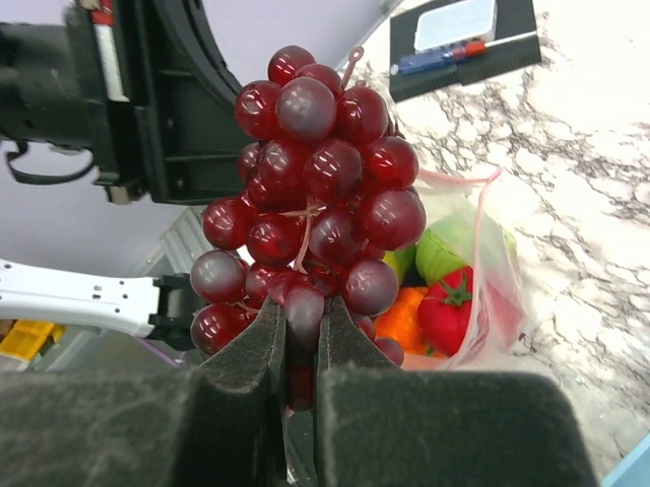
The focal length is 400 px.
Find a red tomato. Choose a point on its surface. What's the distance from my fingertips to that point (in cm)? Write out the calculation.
Where the fingertips would meet: at (312, 298), depth ≈ 14.9 cm
Red tomato: at (445, 306), depth ≈ 31.7 cm
Forward = object depth - fingertip depth = 31.7 - 14.9 = 16.8 cm
Right of the fingertips ≈ 9.9 cm
Down from the fingertips ≈ 2.9 cm
Straight-line distance = sqrt(forward^2 + right^2 + down^2) = sqrt(16.8^2 + 9.9^2 + 2.9^2) = 19.7 cm
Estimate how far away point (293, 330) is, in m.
0.11
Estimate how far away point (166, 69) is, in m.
0.18
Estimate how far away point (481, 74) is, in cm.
53.1
